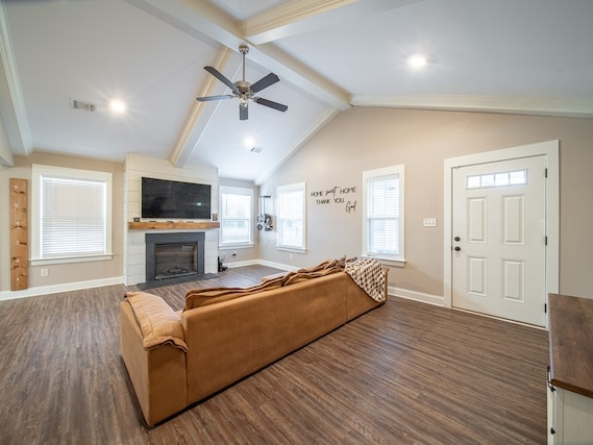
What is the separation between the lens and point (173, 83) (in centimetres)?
358

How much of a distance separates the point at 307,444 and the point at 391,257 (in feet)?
11.1

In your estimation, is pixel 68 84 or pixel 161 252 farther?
pixel 161 252

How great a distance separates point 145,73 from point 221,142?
1942 mm

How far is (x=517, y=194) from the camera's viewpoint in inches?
127

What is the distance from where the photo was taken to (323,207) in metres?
5.44

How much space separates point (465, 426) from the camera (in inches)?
63.0

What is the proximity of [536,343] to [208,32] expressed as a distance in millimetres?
4898

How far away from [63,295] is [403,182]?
6201mm

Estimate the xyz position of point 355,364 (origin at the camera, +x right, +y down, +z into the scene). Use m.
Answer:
(0.53, 1.29, 2.25)

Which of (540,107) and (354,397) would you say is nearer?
(354,397)

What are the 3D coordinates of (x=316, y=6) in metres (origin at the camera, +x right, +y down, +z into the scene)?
(0.18, -2.01, 2.29)

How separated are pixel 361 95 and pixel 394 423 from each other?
455 centimetres

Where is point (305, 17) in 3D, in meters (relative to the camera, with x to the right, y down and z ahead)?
(0.08, -1.98, 2.37)

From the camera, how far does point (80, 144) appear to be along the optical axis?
4266mm

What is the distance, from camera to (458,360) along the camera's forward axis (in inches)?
92.5

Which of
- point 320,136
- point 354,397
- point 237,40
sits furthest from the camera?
point 320,136

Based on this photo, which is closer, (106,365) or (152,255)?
(106,365)

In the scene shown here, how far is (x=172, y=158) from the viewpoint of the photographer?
5203mm

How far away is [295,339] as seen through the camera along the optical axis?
2.42m

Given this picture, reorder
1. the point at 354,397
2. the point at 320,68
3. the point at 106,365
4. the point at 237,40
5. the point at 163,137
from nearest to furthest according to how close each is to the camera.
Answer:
the point at 354,397
the point at 106,365
the point at 237,40
the point at 320,68
the point at 163,137

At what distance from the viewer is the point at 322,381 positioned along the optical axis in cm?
200

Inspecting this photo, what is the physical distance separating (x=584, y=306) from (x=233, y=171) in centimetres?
624
